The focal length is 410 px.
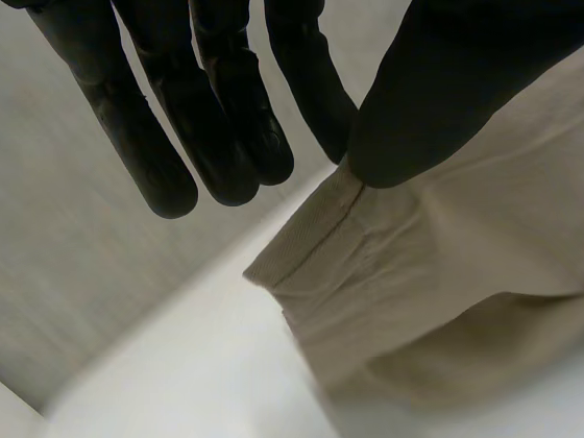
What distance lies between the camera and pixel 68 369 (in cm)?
68.7

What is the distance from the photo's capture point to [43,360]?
670 millimetres

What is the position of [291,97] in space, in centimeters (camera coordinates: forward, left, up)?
(77.1, 0.1, 23.1)

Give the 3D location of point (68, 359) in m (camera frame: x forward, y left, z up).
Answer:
(0.686, 0.381, -0.239)

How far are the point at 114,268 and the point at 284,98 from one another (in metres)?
0.433

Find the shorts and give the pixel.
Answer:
[444,270]

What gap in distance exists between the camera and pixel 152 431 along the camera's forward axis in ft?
1.563

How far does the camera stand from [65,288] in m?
0.666

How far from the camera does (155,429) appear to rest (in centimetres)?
47.7

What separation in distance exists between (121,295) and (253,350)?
317 mm

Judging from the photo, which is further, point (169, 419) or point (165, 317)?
point (165, 317)

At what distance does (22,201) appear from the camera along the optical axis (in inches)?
24.45

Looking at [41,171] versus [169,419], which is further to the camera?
[41,171]

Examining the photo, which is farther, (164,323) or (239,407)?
(164,323)

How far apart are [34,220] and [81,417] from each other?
1.009ft

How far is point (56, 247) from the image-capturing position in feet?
2.136

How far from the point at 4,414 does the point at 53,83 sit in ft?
1.645

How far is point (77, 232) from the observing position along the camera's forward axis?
66.0 centimetres
